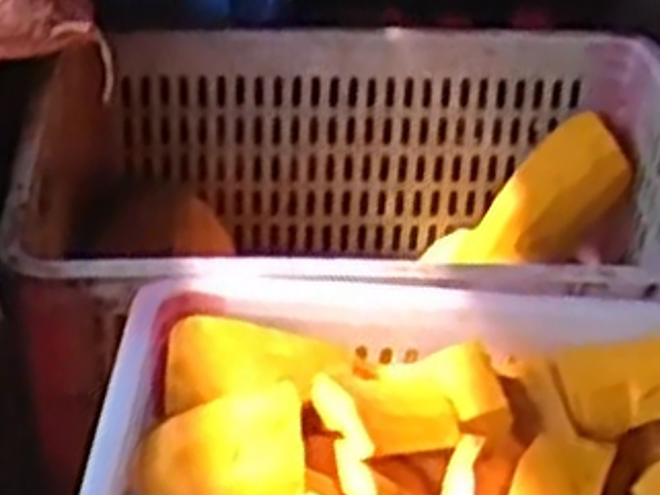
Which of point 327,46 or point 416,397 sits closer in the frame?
point 416,397

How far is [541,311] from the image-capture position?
879 mm

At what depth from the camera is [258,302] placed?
2.877 ft

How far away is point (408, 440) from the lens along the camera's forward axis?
2.563 ft

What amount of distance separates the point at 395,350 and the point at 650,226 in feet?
1.080

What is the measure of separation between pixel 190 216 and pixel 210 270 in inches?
14.62

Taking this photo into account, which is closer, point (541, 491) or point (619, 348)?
point (541, 491)

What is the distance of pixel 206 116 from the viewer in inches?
46.98

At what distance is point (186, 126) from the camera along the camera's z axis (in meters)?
1.195

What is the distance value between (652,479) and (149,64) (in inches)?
22.88

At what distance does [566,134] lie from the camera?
111.6 cm

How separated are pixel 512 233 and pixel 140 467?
0.467m

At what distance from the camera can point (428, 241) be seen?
1276mm

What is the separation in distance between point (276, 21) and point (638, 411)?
0.466 metres

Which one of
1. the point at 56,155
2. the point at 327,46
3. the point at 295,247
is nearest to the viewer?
the point at 56,155

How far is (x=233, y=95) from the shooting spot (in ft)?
3.885

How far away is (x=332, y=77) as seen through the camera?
1.171 meters

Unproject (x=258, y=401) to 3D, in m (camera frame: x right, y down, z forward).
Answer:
(-0.041, 0.087, 0.788)

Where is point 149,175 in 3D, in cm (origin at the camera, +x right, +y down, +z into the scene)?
(-15.7, -6.3, 120.5)

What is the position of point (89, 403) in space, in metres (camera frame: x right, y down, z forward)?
(-0.159, 0.103, 0.923)

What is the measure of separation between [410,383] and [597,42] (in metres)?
0.435

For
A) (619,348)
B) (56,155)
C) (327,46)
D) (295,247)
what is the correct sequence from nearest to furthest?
(619,348)
(56,155)
(327,46)
(295,247)

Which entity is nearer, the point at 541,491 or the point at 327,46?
the point at 541,491
